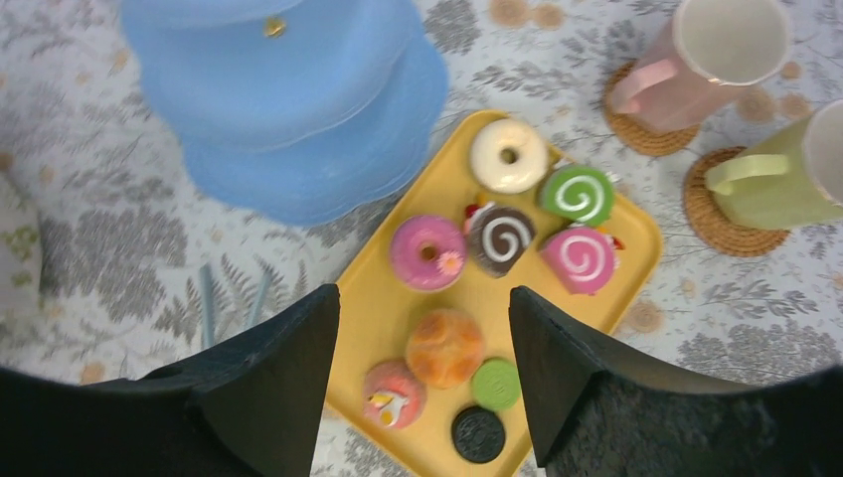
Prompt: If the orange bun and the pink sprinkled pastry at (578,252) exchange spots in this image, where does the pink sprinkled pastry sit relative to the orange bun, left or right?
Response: left

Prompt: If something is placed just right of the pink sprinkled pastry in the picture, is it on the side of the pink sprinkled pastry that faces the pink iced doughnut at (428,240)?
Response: no

